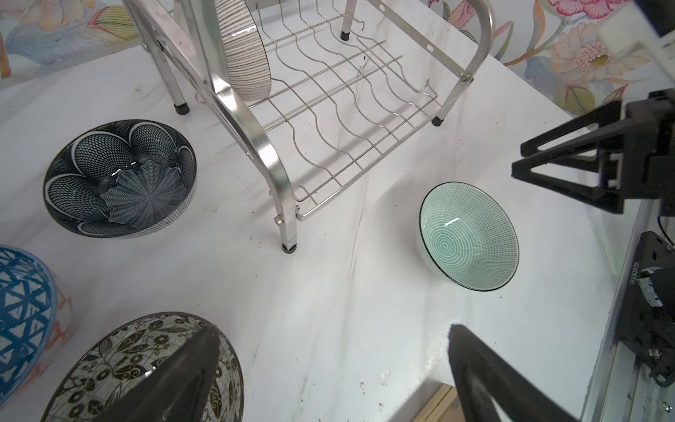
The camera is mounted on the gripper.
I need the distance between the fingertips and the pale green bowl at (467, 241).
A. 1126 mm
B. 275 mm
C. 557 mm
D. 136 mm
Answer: B.
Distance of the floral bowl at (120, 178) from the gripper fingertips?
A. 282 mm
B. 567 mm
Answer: A.
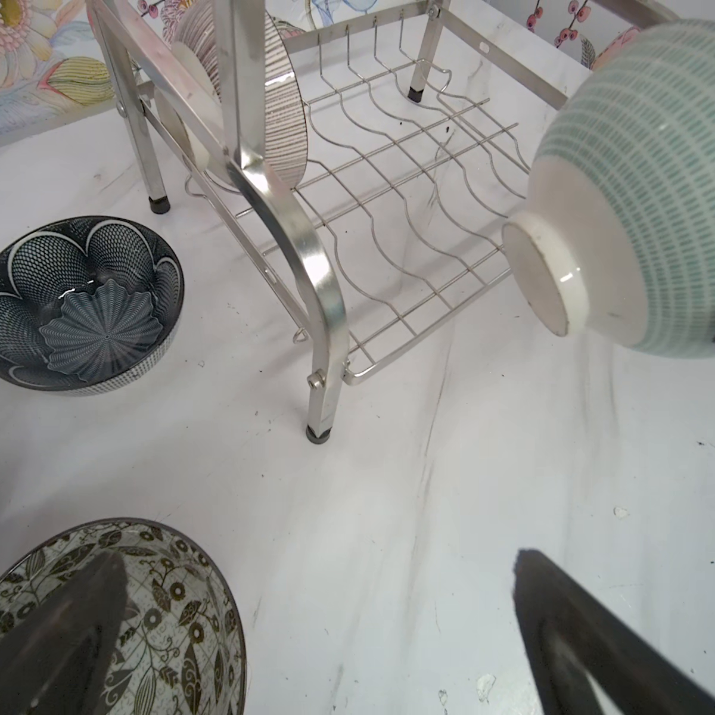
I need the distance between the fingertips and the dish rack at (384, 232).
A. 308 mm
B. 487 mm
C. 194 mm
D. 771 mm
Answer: A.
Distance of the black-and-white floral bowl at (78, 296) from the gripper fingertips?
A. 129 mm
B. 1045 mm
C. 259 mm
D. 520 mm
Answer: C.
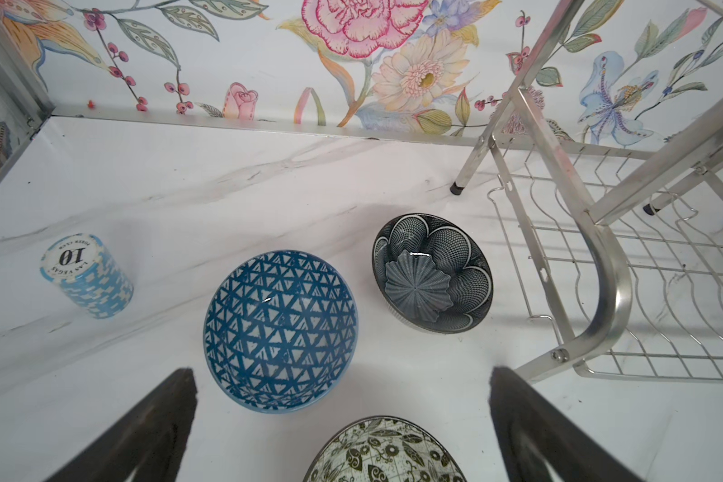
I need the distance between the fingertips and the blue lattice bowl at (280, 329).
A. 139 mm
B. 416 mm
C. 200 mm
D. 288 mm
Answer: C.
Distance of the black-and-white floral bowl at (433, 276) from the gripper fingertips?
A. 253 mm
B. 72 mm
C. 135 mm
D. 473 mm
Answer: A.
